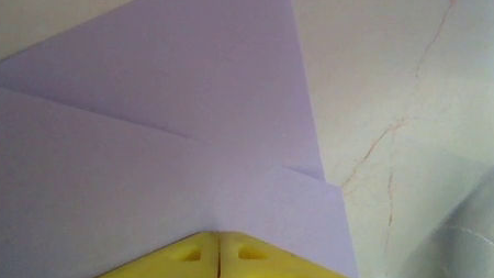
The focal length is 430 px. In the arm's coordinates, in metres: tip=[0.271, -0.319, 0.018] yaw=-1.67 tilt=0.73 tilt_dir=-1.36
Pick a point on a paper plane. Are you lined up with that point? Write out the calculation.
Paper plane: at (158, 107)
Going straight down, the gripper lands at: (214, 250)
Offset right in the picture ≈ -0.014 m
Offset up in the picture ≈ 0.036 m
Picture right, in the arm's axes = (cos(yaw), sin(yaw)) = (cos(-1.67), sin(-1.67)) = (-0.099, -0.995)
Picture up, in the arm's axes = (-sin(yaw), cos(yaw)) = (0.995, -0.099)
Move = offset right × picture right + offset up × picture up = -0.014 × (-0.099, -0.995) + 0.036 × (0.995, -0.099) = (0.037, 0.010) m
New position = tip + move = (0.271, -0.319) + (0.037, 0.010) = (0.308, -0.309) m
Length of the move = √(0.037² + 0.010²) = 0.038 m
Lined up (within 0.02 m)? 0.038 ≥ 0.02, so no
